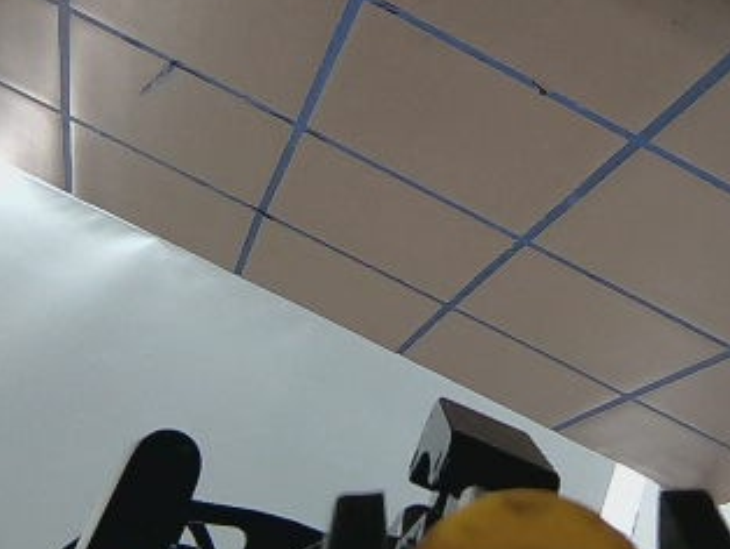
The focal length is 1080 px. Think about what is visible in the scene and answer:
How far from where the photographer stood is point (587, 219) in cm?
95.1

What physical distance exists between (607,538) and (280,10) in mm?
734

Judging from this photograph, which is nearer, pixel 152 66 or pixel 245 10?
pixel 245 10

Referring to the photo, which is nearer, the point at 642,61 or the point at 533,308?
the point at 642,61

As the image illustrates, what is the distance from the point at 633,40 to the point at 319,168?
42.6 cm

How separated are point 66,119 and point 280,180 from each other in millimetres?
254

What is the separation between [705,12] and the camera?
65.6 centimetres

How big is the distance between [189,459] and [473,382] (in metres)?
1.161

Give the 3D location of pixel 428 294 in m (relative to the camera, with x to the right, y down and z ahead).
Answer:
(0.074, 0.022, 1.253)

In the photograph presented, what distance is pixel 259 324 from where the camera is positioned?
2336 millimetres

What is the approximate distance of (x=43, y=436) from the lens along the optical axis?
2282mm

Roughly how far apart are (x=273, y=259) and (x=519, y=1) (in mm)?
678

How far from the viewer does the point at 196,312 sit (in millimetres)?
2338

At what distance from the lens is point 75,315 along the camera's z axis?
232.8 cm

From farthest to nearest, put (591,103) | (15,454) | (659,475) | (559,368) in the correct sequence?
(15,454), (659,475), (559,368), (591,103)

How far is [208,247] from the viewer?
139.0 centimetres

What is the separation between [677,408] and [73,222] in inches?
59.01

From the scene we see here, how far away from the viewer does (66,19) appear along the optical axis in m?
0.985

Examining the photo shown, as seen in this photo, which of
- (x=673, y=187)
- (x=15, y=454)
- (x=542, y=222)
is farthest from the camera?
(x=15, y=454)

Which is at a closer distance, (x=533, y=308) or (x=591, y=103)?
(x=591, y=103)

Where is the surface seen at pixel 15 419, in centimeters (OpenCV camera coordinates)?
(-70.7, 29.1, 228.6)

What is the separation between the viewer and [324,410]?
230.9 cm

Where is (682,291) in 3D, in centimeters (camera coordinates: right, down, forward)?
(29.8, 1.7, 100.3)
